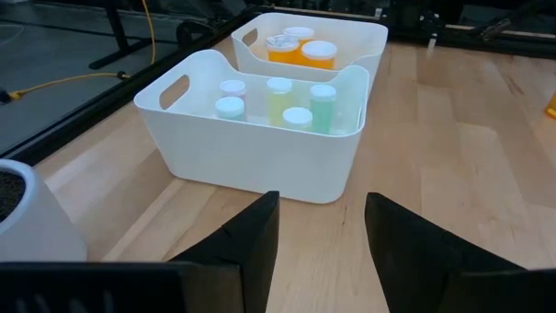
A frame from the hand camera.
What lateral and vertical jog brings the TCP onto the line toward the white pot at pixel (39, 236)? Roughly is fine.
Answer: left: 161 mm and down: 48 mm
How far into the scene is the white pot, counting from the camera? Roughly is fine.
Answer: 172 mm
